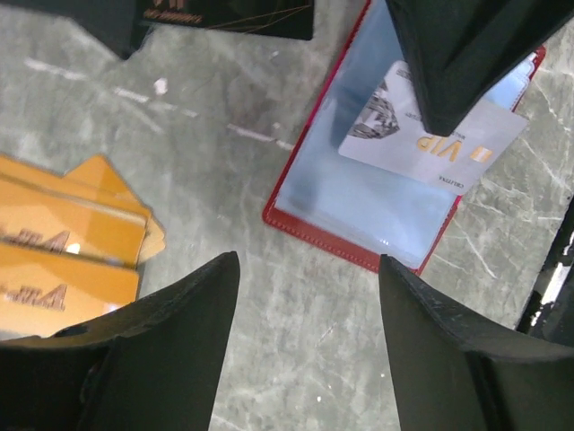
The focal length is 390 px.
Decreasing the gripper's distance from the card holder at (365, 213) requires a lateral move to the right.
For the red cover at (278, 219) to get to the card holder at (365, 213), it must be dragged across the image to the right.
